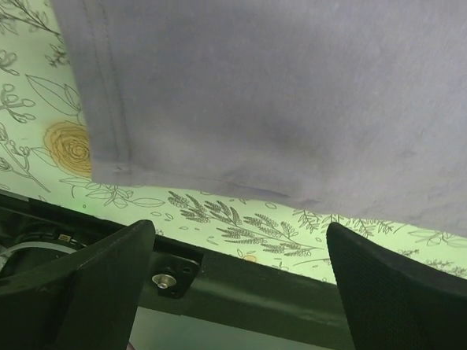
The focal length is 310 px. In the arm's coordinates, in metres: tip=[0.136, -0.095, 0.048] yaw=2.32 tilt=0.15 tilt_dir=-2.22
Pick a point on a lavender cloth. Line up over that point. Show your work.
Lavender cloth: at (352, 108)
Spot straight below the gripper: (240, 178)
Offset right in the image ≈ 0.053 m
Offset up in the image ≈ 0.046 m
Image right, in the arm's axes = (cos(yaw), sin(yaw)) = (cos(2.32), sin(2.32)) = (-0.681, 0.732)
Image up, in the arm's axes = (-sin(yaw), cos(yaw)) = (-0.732, -0.681)
Move = offset right * image right + offset up * image up = 0.053 * (-0.681, 0.732) + 0.046 * (-0.732, -0.681) = (-0.070, 0.007) m
Goal = tip + move = (0.136, -0.095) + (-0.070, 0.007) = (0.066, -0.088) m
Distance to move = sqrt((-0.070)^2 + 0.007^2) = 0.070 m
Lined up already (within 0.02 m)? 0.070 >= 0.02, so no
